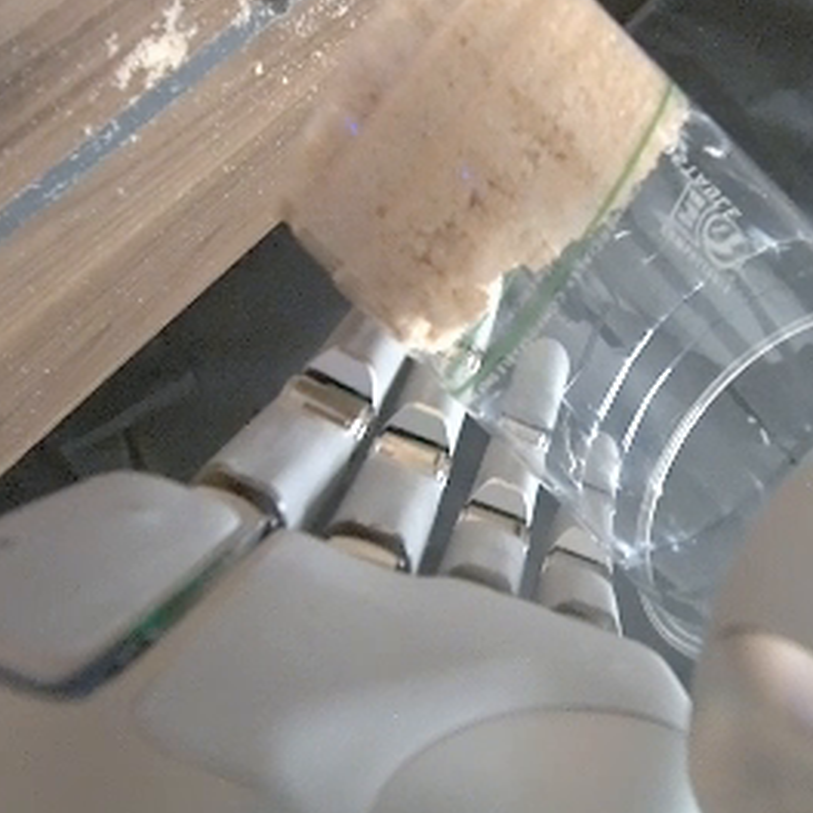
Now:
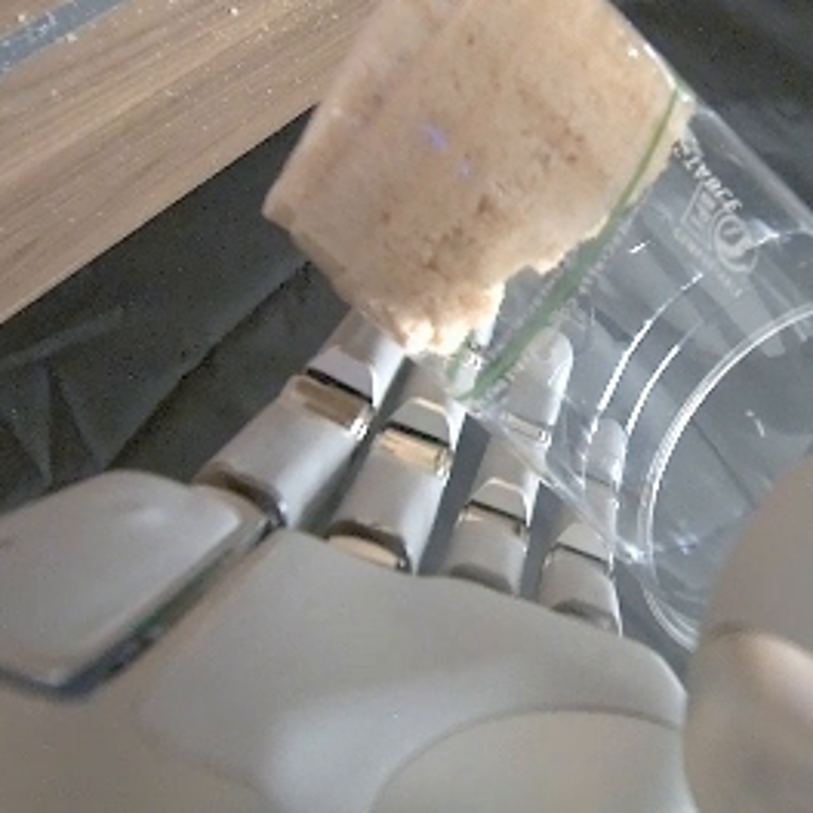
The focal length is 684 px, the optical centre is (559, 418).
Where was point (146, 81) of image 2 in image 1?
[204, 161]
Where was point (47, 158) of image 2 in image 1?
[116, 250]
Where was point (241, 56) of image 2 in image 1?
[292, 120]
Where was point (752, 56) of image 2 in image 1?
[798, 39]
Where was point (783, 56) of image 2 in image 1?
out of view
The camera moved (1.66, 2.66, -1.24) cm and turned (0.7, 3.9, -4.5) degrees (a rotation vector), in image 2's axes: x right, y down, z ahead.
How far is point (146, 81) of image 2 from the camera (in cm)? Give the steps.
Same point in image 1: (204, 161)
Lens distortion: small, but non-square pixels can throw off triangulation
Depth by eye ≈ 32.8 cm
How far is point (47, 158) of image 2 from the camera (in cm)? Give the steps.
Same point in image 1: (116, 250)
Lens distortion: small, but non-square pixels can throw off triangulation
Depth by eye ≈ 32.0 cm
